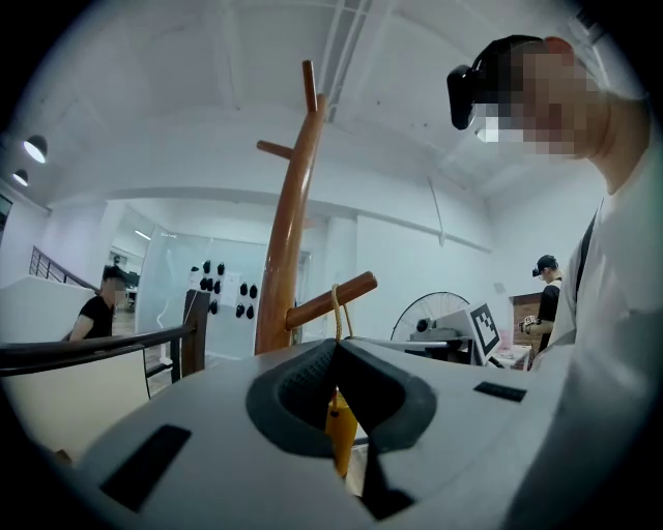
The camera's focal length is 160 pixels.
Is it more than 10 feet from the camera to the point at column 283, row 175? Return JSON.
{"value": false}
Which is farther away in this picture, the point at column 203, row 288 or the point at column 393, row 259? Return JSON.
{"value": "point at column 203, row 288"}
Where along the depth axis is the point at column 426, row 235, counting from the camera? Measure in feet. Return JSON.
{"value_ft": 5.1}
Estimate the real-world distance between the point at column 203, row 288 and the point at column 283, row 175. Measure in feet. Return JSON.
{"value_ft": 8.9}
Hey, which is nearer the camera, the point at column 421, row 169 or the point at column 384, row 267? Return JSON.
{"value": "point at column 384, row 267"}
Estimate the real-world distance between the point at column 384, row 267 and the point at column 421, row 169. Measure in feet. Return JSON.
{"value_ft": 5.1}
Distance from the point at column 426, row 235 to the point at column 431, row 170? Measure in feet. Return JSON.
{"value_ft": 3.7}
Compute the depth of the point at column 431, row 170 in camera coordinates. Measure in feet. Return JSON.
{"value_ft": 5.9}
